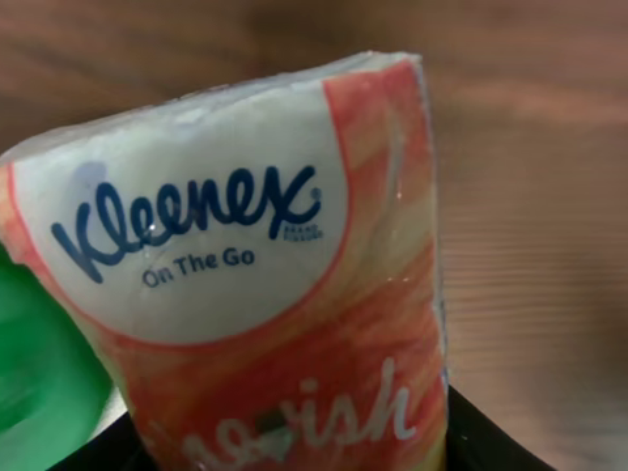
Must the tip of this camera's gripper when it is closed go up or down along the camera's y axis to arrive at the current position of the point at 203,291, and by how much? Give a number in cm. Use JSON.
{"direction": "up", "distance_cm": 2.6}

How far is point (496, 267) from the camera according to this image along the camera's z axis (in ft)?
0.800

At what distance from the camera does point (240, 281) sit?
0.057m

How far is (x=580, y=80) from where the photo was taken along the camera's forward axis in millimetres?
243

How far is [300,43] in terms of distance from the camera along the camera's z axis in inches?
8.00

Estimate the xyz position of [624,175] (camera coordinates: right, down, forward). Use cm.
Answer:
(18.6, -3.6, 25.9)

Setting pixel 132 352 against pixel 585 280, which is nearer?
pixel 132 352

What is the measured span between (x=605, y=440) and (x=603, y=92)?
0.714 ft

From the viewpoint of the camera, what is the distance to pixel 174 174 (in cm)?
5.6

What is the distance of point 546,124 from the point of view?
241 millimetres

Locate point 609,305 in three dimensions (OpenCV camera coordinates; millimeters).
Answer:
(182, 43, 266)

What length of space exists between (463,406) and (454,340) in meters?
0.180

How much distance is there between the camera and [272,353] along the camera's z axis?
5.9 centimetres

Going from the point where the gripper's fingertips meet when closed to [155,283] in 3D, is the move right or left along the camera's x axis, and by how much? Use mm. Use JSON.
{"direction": "left", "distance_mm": 18}

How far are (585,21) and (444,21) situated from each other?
8.8cm

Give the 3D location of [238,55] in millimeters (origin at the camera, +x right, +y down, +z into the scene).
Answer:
(-35, -84, 197)

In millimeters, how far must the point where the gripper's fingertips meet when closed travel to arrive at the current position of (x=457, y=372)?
178

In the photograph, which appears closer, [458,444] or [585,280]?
[458,444]

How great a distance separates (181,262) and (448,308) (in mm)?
207

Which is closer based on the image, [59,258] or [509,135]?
[59,258]

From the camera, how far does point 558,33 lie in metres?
0.236

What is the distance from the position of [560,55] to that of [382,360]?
24.7cm

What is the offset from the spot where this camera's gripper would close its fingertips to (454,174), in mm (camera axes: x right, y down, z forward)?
(80, -67, 136)

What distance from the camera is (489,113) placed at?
0.761ft

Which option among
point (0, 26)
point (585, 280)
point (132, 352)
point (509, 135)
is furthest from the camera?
point (585, 280)

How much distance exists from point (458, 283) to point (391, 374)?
0.189m

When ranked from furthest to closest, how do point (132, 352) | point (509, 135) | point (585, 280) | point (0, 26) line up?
point (585, 280) → point (509, 135) → point (0, 26) → point (132, 352)
